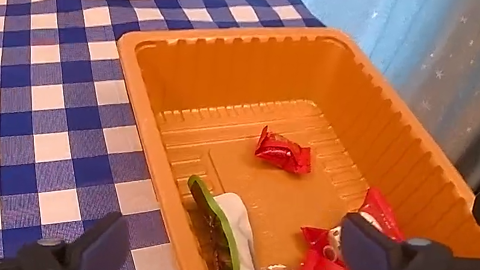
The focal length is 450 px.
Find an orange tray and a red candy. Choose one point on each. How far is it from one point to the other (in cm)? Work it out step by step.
Orange tray: at (205, 92), depth ≈ 38.6 cm
Red candy: at (276, 149), depth ≈ 35.5 cm
Gap across the image ≈ 7.4 cm
Depth gap = 38.6 - 35.5 = 3.1 cm
Distance = √(gap across the image² + depth gap²) = √(7.4² + 3.1²) = 8.0 cm
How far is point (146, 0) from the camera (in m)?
0.499
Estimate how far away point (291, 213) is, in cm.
33.5
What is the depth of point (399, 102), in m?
0.358
